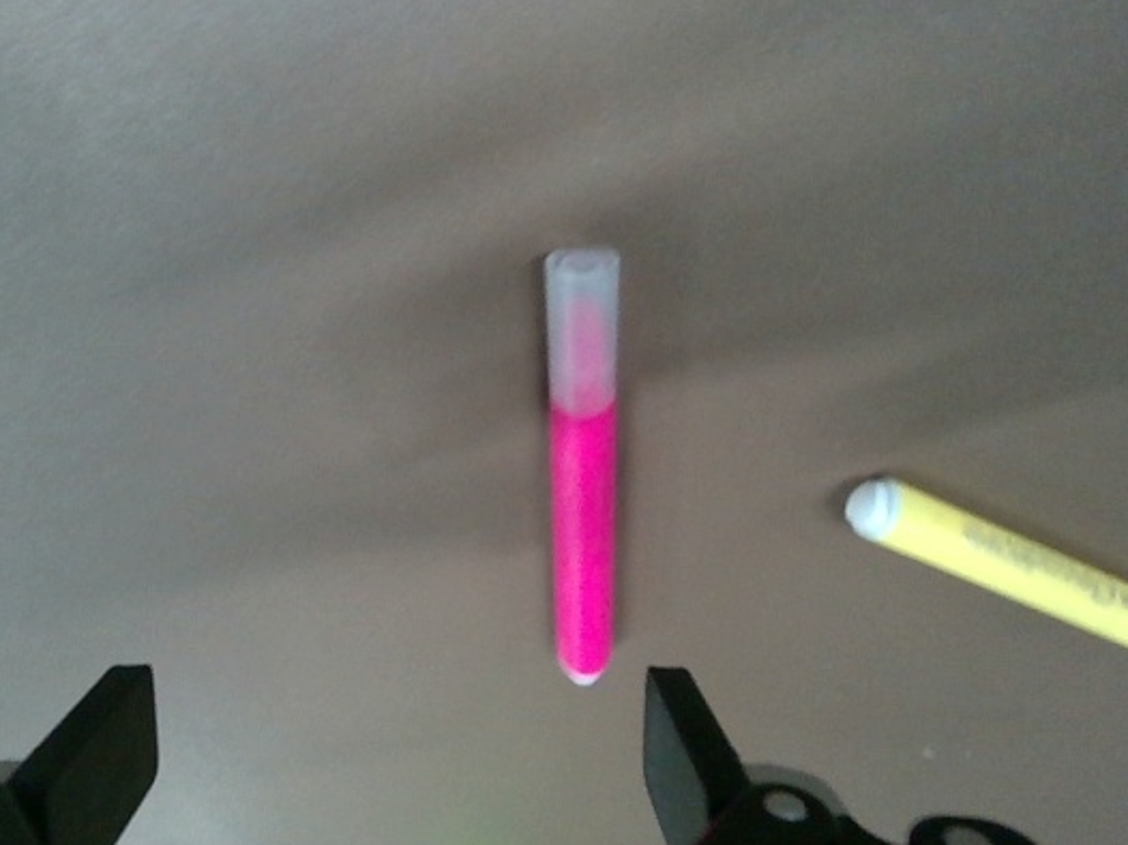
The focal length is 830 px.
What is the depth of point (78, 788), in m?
0.121
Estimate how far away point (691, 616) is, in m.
0.245
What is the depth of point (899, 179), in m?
0.168
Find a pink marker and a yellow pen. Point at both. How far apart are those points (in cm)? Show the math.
Pink marker: at (584, 472), depth ≈ 20.7 cm
Yellow pen: at (985, 554), depth ≈ 20.7 cm
Difference in the image plane ≈ 10.3 cm
Depth difference = 20.7 - 20.7 = 0.0 cm
Total distance = sqrt(difference in the image plane^2 + depth difference^2) = sqrt(10.3^2 + 0.0^2) = 10.3 cm
